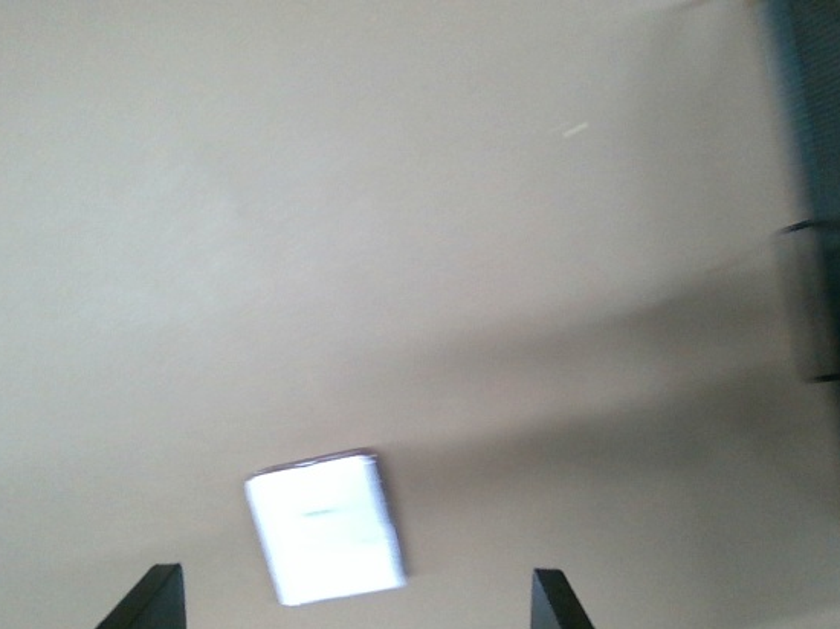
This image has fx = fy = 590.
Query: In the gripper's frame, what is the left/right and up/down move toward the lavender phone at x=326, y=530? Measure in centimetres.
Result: 3.4 cm to the left; 6.1 cm down
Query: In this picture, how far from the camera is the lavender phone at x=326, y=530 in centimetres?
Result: 36.0 cm
